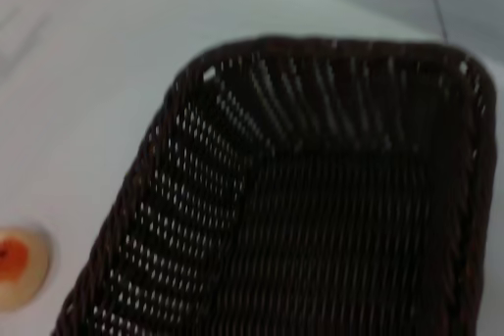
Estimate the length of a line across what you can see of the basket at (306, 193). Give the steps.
Real size ≈ 21.6 cm
Edge pixels: (123, 186), (491, 186)
Apparent size = 491 - 123 = 368 px
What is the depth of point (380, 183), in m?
0.40
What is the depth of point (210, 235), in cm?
40.4
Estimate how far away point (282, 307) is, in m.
0.37
